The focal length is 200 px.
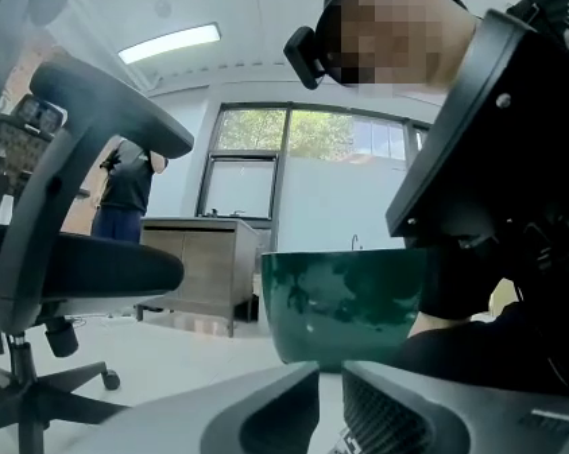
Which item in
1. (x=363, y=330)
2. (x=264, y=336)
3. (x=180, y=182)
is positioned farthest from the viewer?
(x=180, y=182)

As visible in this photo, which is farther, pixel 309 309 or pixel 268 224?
pixel 268 224

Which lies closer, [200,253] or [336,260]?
[336,260]

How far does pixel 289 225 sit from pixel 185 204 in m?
1.640

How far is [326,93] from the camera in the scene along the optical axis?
11.376 feet

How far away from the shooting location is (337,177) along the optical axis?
340.7cm

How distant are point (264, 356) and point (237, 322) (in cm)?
91.5

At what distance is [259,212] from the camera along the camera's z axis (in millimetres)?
3333

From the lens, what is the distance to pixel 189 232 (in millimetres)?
1963

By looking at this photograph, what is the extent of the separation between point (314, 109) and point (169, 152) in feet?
13.042

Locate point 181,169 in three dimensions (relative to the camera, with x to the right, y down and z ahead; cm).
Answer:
(-163.7, -93.0, 320.3)

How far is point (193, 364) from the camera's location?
3.710 feet

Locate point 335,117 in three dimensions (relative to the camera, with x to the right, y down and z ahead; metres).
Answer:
(0.884, -2.127, 3.689)

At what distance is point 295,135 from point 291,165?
618 millimetres

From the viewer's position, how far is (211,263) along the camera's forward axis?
1867mm

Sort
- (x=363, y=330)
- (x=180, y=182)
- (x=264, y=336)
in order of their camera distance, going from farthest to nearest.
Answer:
(x=180, y=182), (x=264, y=336), (x=363, y=330)

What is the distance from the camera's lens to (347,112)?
369.3 centimetres

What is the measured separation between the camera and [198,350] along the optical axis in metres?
1.337

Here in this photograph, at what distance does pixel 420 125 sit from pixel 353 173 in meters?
1.961

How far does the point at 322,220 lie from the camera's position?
3.261 metres

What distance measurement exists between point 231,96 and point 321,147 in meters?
1.991

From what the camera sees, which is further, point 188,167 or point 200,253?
point 188,167

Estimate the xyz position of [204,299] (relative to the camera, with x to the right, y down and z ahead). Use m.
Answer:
(-0.754, 0.641, 1.794)
